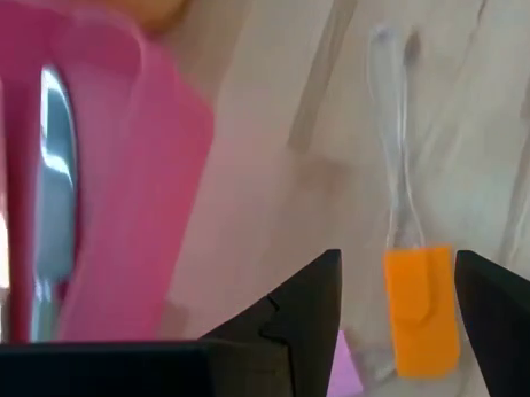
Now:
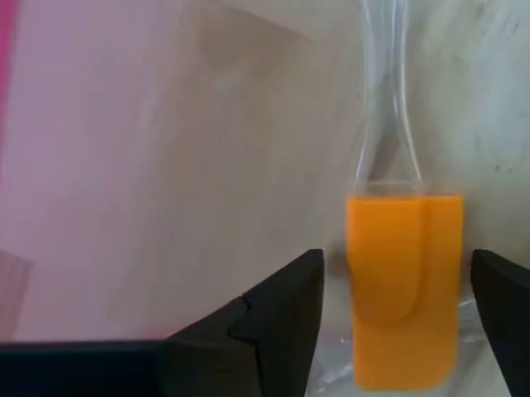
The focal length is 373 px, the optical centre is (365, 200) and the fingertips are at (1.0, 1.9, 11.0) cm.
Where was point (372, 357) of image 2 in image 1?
[405, 351]
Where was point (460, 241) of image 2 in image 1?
[450, 270]
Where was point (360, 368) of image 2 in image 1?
[399, 360]
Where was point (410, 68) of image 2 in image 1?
[412, 174]
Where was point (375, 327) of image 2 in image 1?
[405, 331]
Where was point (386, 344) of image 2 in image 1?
[414, 338]
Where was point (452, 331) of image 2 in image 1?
[453, 330]
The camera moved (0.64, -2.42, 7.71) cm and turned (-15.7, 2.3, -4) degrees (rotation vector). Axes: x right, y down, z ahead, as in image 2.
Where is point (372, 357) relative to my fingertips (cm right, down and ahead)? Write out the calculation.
Match in image 1: (405, 351)
Lens distortion: small
Without the rotation = (405, 351) rotated by (15.7, -2.3, 4) degrees = (381, 243)
Parallax in y = 243 − 357 = -114 px
Pixels from centre = 243 − 200 = 43 px
Depth = (focal length × move down − pixels from centre × move ahead) ÷ parallax = (373 × (-2.42) − 43 × 7.71) ÷ (-114) = (-902.66 − 331.53) ÷ (-114) = -1234.19 ÷ (-114) = 10.8 cm
Right of the camera = (x − centre x) × depth ÷ focal length = (372 − 365) × 10.8 ÷ 373 = 0.2 cm
Down from the camera = (y − centre y) × depth ÷ focal length = (357 − 200) × 10.8 ÷ 373 = 4.5 cm
Offset = (right, down, depth) − fingertips = (0.2, 4.5, 10.8) − (1.0, 1.9, 11.0) = (-0.8, 2.6, -0.2) cm
Between the fingers? no
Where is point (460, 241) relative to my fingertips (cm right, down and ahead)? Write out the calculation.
Match in image 1: (450, 270)
Lens distortion: small
Without the rotation = (450, 270) rotated by (15.7, -2.3, 4) degrees = (432, 172)
Parallax in y = 172 − 241 = -69 px
Pixels from centre = 172 − 200 = -28 px
Depth = (focal length × move down − pixels from centre × move ahead) ÷ parallax = (373 × (-2.42) − (-28) × 7.71) ÷ (-69) = (-902.66 − (-215.88)) ÷ (-69) = -686.78 ÷ (-69) = 10.0 cm
Right of the camera = (x − centre x) × depth ÷ focal length = (460 − 365) × 10.0 ÷ 373 = 2.5 cm
Down from the camera = (y − centre y) × depth ÷ focal length = (241 − 200) × 10.0 ÷ 373 = 1.1 cm
Offset = (right, down, depth) − fingertips = (2.5, 1.1, 10.0) − (1.0, 1.9, 11.0) = (1.5, -0.8, -1.0) cm
Between the fingers? maybe
